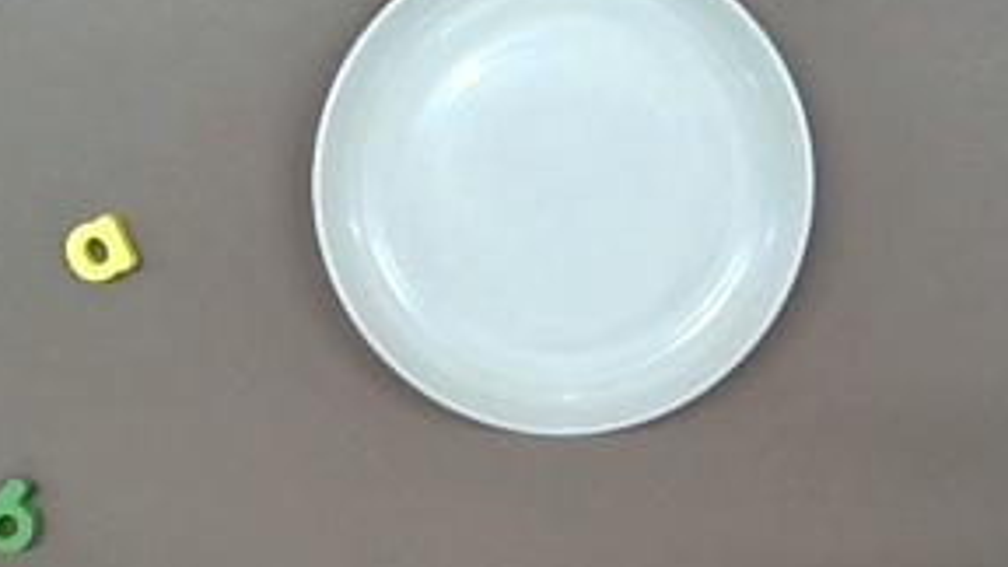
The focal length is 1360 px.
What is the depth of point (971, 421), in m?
0.577
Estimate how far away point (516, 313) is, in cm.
56.8
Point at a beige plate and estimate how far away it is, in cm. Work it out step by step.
Location: (568, 180)
Opposite edges: (309, 185), (813, 185)
Span in the image = 813 - 309 = 504 px
Actual span ≈ 20.0 cm
Depth = focal length · actual span / span in the image = 1360 · 20.0 / 504 = 54.0 cm
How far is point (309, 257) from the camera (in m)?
0.569
